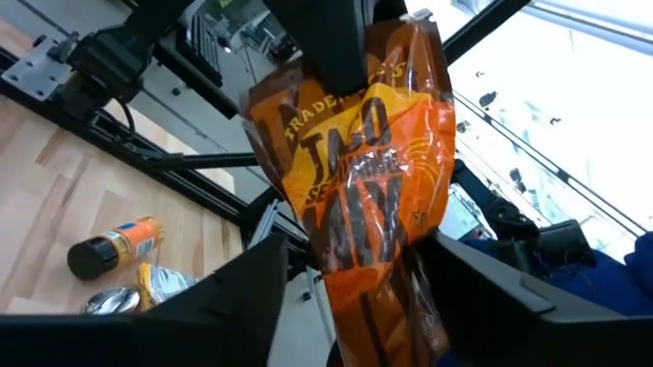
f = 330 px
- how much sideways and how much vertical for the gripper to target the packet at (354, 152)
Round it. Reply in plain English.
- Approximately 0 cm to the left and 3 cm up.
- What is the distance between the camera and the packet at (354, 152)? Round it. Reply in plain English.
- Somewhere near 10 cm.
